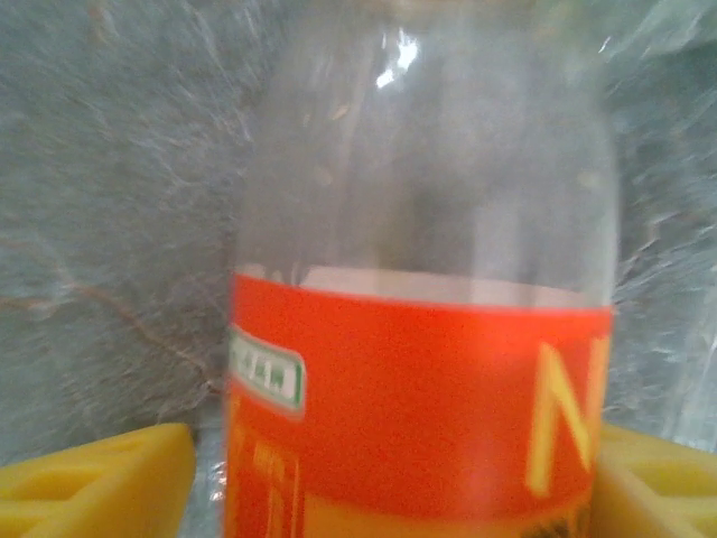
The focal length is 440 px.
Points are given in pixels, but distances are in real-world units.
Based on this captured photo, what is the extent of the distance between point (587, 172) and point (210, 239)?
0.293 feet

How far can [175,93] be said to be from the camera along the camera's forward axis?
90 mm

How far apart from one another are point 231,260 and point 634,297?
10.2 centimetres

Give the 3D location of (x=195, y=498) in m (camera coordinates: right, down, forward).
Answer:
(-0.037, 0.053, 0.102)

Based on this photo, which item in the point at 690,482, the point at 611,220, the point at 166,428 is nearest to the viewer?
the point at 690,482

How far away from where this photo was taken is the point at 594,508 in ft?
0.214

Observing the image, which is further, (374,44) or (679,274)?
(679,274)

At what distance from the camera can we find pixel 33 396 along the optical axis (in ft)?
0.305

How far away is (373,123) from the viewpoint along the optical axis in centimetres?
9.3

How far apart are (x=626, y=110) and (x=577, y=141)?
0.65 inches

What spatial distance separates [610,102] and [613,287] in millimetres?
46

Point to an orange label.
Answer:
(420,381)

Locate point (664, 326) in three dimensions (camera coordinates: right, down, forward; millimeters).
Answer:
(83, 15, 117)

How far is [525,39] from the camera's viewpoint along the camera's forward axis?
10.0 centimetres

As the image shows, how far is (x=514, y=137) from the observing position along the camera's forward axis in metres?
0.100

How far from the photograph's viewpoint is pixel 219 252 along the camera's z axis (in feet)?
0.313

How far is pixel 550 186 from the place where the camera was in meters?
0.102

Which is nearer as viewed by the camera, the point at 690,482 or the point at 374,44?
the point at 690,482
